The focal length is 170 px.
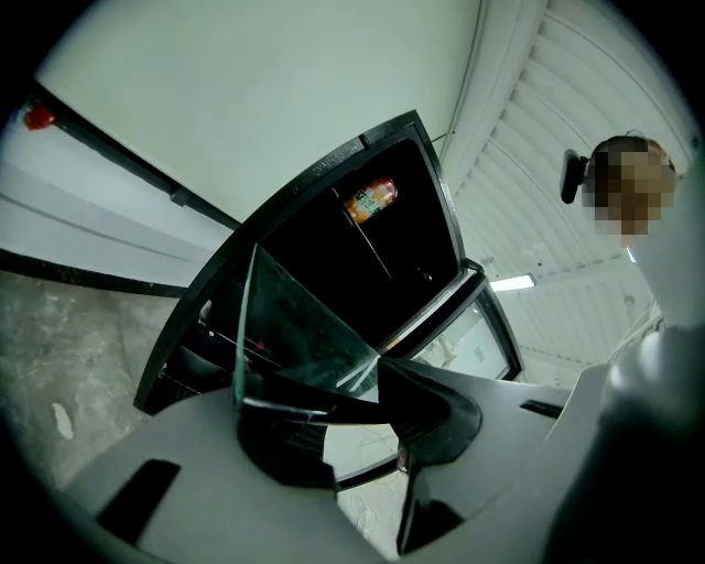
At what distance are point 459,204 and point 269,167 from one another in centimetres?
269.7

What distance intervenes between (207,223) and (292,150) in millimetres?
573

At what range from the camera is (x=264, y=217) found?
180 millimetres

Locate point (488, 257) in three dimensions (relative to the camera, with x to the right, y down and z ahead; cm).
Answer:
(237.2, -41.6, 244.5)

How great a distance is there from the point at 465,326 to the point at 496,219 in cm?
244.7

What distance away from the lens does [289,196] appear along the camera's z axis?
0.180 m

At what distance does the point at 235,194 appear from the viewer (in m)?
0.683

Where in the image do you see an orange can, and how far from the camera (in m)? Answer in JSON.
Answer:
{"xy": [372, 198], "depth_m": 0.281}

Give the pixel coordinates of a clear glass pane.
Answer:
(294, 332)

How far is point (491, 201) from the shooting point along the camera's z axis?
1.682 meters

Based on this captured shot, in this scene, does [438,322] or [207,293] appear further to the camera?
[438,322]

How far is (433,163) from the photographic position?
0.217m

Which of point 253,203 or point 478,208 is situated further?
point 478,208

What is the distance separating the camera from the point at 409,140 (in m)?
0.194

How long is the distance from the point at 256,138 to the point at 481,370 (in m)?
1.175

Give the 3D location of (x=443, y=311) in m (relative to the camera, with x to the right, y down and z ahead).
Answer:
(0.191, 0.065, 0.327)

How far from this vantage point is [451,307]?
1.049ft

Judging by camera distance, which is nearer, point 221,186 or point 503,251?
point 221,186

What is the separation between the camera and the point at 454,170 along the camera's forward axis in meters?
1.581
